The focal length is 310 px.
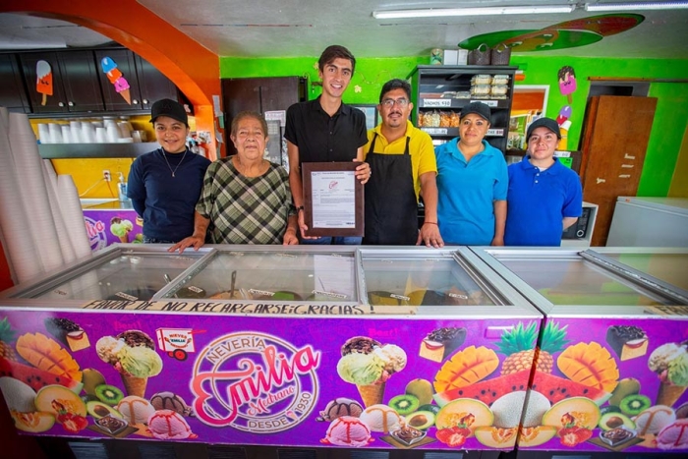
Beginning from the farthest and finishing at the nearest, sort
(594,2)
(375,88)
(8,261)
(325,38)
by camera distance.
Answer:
(375,88) > (325,38) > (594,2) > (8,261)

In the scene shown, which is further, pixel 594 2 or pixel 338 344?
pixel 594 2

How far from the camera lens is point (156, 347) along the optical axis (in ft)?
3.00

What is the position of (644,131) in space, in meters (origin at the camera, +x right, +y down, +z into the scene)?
(4.46, -1.46, 4.57)

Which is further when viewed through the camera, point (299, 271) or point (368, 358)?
point (299, 271)

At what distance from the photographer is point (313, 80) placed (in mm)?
4738

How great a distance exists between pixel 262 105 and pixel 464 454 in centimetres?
473

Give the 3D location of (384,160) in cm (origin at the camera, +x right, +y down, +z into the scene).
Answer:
(26, -43, 194)

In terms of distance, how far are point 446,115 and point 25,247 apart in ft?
14.3

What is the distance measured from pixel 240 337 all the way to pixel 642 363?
1.17 m

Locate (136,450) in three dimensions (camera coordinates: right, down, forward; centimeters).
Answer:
(-72, 76, 106)

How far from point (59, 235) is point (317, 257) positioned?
1044 mm

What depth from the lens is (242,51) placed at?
4402mm

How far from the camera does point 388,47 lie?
4.18 m

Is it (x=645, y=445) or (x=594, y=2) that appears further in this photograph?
(x=594, y=2)

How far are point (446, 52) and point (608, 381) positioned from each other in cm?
422

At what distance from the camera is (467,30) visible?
3590 millimetres

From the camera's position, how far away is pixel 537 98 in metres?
4.63

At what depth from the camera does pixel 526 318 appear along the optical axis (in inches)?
33.2

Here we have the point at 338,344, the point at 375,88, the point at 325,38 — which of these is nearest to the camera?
the point at 338,344

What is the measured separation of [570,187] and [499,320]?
1553 mm

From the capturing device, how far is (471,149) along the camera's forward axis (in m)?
1.97

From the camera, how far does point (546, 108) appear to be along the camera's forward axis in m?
4.63
